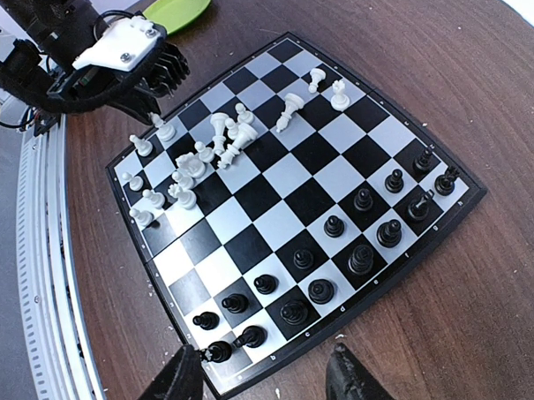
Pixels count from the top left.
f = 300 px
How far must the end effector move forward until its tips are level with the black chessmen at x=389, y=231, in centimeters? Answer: Around 10.3 centimeters forward.
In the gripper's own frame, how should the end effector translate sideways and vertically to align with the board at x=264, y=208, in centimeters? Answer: It's 0.3 centimeters right and 2.1 centimeters down.
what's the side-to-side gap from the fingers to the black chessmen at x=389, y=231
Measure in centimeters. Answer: Something like 8.8 centimeters right.
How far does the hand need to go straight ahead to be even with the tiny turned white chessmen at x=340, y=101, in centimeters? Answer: 21.0 centimeters or so.
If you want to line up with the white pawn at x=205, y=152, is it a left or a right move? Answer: Left for the white pawn at x=205, y=152.
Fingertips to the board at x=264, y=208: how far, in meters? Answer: About 0.164 meters.
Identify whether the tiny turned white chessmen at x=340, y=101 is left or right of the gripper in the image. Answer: Right, as far as I can tell.
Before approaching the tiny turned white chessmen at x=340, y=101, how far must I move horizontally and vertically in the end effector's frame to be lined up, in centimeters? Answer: Shift 7.3 centimeters right and 6.5 centimeters up.
